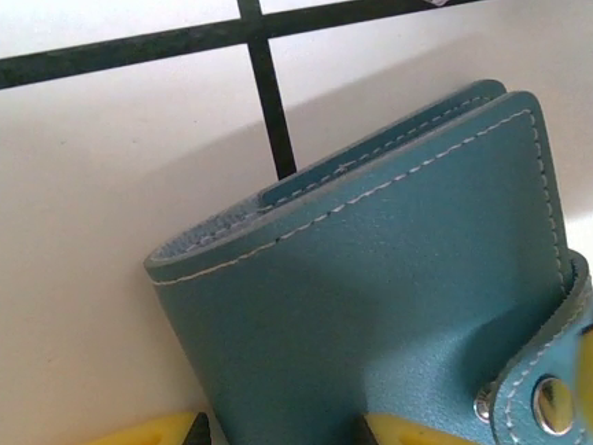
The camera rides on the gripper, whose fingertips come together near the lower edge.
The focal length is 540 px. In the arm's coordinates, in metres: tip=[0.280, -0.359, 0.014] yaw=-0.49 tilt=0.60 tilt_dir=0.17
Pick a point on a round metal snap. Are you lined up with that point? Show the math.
Round metal snap: pixel (548, 404)
Where the gripper would land if lowered straight down: (281, 437)
Error right in the image ≈ 0.043 m
Error up in the image ≈ 0.005 m
Image right, in the arm's axes = (cos(yaw), sin(yaw)) = (cos(-0.49), sin(-0.49)) = (0.882, -0.471)
Image up, in the arm's axes = (-sin(yaw), cos(yaw)) = (0.471, 0.882)
Move = error right × image right + error up × image up = 0.043 × (0.882, -0.471) + 0.005 × (0.471, 0.882) = (0.040, -0.016) m
Target = tip + move = (0.280, -0.359) + (0.040, -0.016) = (0.320, -0.375) m
Distance to move = √(0.040² + (-0.016)²) = 0.043 m
Lined up (within 0.02 m)? 0.043 ≥ 0.02, so no
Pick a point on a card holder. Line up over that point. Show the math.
Card holder: pixel (386, 319)
Where the gripper would land if lowered straight down: (281, 437)
Error right in the image ≈ 0.013 m
Error up in the image ≈ 0.022 m
Image right, in the arm's axes = (cos(yaw), sin(yaw)) = (cos(-0.49), sin(-0.49)) = (0.882, -0.471)
Image up, in the arm's axes = (-sin(yaw), cos(yaw)) = (0.471, 0.882)
Move = error right × image right + error up × image up = 0.013 × (0.882, -0.471) + 0.022 × (0.471, 0.882) = (0.022, 0.013) m
Target = tip + move = (0.280, -0.359) + (0.022, 0.013) = (0.302, -0.346) m
Distance to move = √(0.022² + 0.013²) = 0.026 m
Already lined up (within 0.02 m)? 0.026 ≥ 0.02, so no
